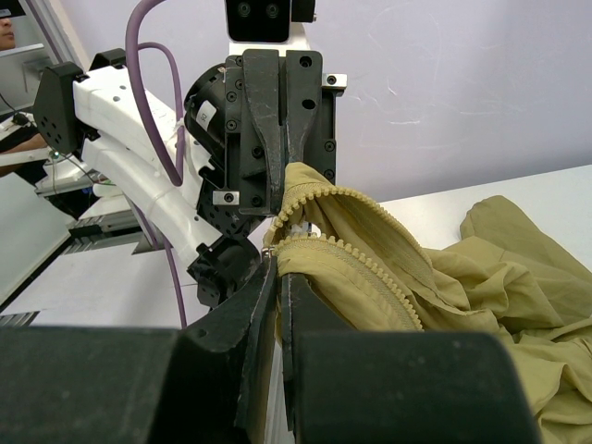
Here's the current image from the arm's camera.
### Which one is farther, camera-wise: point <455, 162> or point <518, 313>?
point <455, 162>

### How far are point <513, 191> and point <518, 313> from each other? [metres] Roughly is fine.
0.39 metres

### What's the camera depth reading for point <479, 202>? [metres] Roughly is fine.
0.61 metres

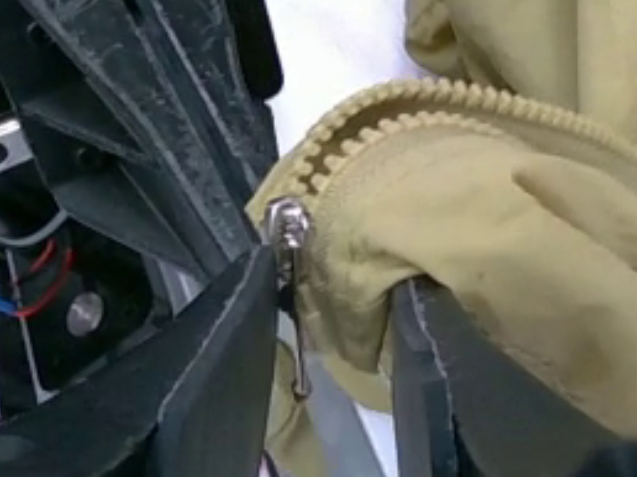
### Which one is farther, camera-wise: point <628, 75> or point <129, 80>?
point <628, 75>

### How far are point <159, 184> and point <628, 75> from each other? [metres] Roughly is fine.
0.13 metres

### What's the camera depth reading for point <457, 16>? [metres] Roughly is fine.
0.31 metres

